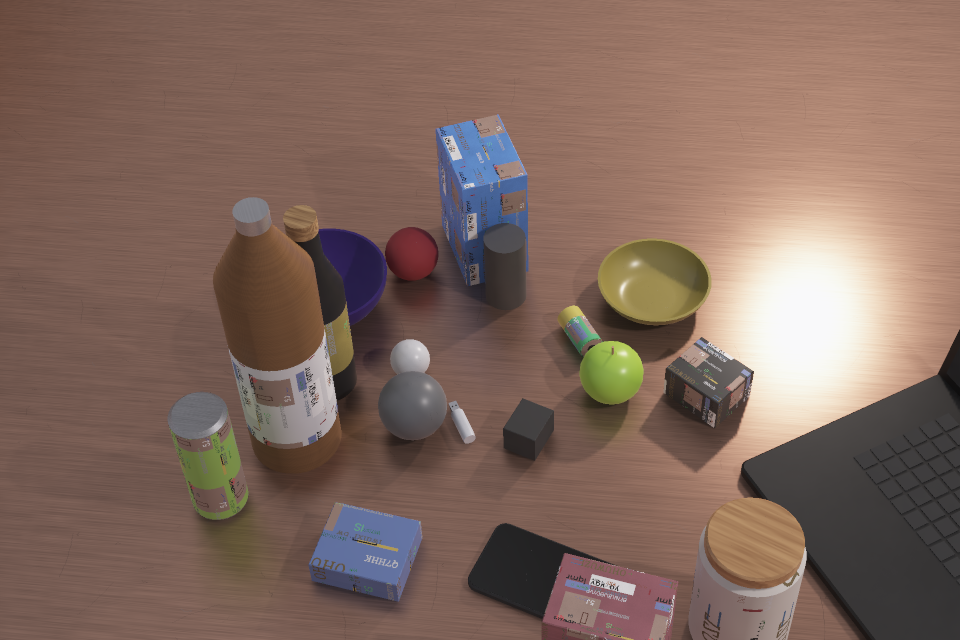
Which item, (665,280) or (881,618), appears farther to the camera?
(665,280)

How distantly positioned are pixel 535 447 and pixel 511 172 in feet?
0.918

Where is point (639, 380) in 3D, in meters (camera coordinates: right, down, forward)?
(0.155, 0.059, 1.461)

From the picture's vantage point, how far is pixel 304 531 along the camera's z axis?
1.400 m

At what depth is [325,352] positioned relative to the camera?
1366 millimetres

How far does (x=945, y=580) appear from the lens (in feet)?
4.368

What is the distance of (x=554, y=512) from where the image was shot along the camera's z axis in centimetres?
140.6

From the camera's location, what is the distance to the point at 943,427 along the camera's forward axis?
4.727 ft

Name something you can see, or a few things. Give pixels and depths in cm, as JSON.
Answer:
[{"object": "bottle", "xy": [277, 343], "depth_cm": 130.1}, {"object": "ball", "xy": [411, 253], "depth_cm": 156.5}]

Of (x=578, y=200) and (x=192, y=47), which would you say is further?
(x=192, y=47)

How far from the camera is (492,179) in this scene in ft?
4.919

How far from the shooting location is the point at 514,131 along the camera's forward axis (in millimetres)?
1759

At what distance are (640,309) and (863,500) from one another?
312 millimetres

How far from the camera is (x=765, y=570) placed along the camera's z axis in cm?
119.2

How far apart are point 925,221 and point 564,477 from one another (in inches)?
20.63

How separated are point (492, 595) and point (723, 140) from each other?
659 mm

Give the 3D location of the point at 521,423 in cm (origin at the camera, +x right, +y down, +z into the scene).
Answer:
(4.0, 9.9, 143.5)

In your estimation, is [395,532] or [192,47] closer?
[395,532]
